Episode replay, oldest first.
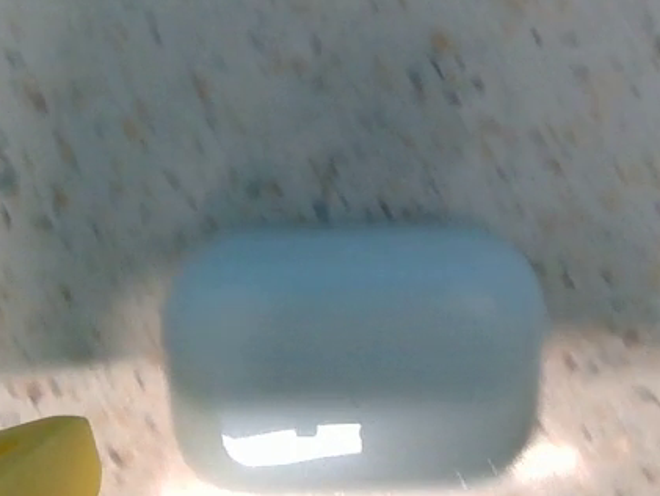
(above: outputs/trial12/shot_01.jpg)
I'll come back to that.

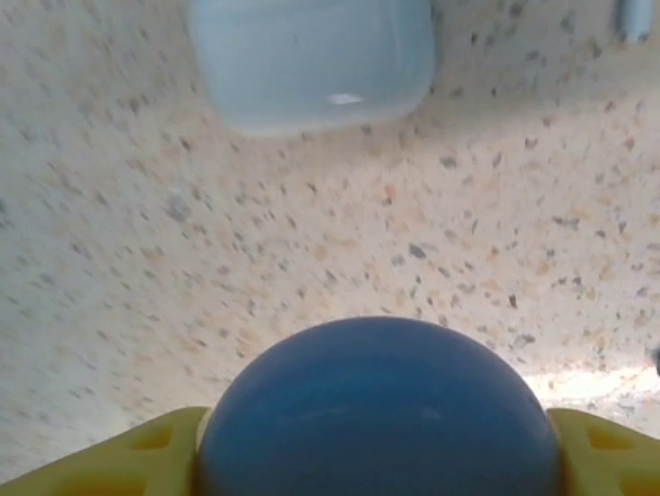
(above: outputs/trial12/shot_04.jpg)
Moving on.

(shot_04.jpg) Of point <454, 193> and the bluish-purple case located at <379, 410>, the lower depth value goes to the bluish-purple case located at <379, 410>.
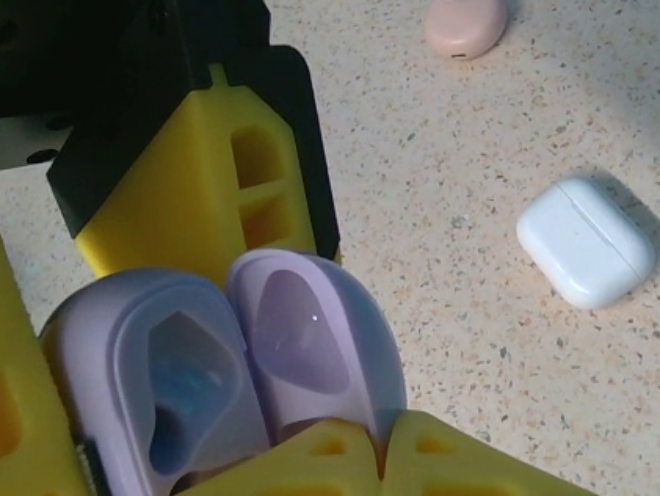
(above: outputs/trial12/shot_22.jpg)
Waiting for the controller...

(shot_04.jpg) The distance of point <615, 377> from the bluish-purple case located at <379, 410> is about 12cm.
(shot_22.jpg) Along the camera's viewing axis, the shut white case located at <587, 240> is 26cm out.
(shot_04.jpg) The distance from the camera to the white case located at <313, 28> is 14cm.
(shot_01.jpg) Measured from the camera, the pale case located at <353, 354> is 9cm away.
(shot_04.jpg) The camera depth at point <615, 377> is 16cm.
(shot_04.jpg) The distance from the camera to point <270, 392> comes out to 7cm.
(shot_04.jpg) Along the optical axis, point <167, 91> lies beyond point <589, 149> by 3cm.
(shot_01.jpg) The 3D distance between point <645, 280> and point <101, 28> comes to 10cm.
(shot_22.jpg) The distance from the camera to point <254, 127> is 10cm.
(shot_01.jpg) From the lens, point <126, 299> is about 11cm away.
